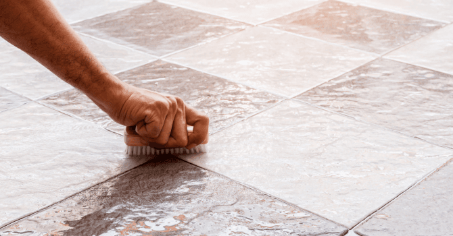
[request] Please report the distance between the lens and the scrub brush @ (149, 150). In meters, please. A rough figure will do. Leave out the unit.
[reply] 1.25
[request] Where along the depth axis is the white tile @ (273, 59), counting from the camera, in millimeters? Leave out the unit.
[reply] 1636
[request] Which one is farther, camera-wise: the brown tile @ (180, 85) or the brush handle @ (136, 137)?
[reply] brown tile
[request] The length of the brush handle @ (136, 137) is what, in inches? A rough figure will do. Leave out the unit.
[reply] 5
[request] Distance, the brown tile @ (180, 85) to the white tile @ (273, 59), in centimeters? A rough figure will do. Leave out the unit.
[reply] 24
